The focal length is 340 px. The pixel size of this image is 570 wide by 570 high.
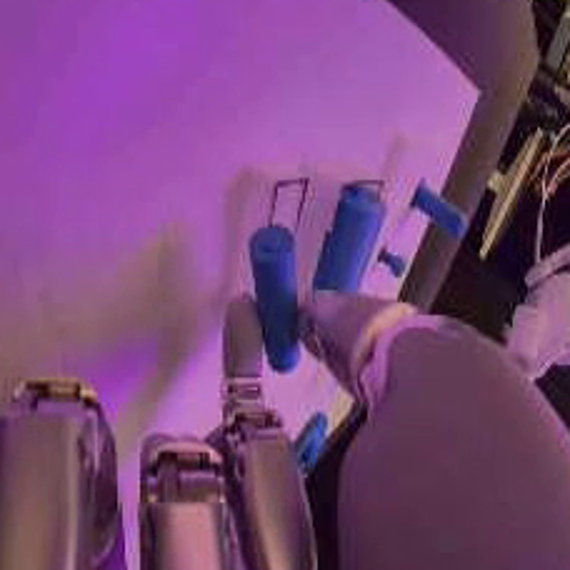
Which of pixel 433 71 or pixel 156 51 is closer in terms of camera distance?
pixel 156 51

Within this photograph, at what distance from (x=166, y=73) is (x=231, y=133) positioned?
0.096 ft

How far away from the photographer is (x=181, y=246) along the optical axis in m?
0.11

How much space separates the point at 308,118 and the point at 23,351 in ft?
0.39

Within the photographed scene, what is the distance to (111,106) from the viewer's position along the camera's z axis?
0.252 ft

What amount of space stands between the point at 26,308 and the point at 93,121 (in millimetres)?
42

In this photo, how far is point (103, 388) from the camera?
0.11 meters

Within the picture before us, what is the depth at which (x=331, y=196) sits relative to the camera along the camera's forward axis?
0.14 m

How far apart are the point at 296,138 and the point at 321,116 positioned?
0.01 m

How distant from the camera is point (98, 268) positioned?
0.09 meters

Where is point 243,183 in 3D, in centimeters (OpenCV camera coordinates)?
(-1.5, -3.0, 12.3)

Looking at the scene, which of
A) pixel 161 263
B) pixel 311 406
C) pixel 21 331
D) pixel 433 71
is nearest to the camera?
pixel 21 331

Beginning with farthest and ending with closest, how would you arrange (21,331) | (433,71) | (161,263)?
1. (433,71)
2. (161,263)
3. (21,331)

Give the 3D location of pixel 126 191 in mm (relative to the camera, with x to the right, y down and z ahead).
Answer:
(-44, -23, 90)

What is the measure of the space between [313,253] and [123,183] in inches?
3.58

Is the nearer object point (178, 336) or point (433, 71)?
point (178, 336)

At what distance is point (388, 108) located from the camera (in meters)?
0.17

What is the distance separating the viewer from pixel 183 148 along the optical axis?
9.9 cm

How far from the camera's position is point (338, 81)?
13.6 cm

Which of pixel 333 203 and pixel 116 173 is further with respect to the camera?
pixel 333 203

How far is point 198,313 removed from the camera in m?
0.13

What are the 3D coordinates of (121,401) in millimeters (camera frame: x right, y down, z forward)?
(-62, 32, 115)
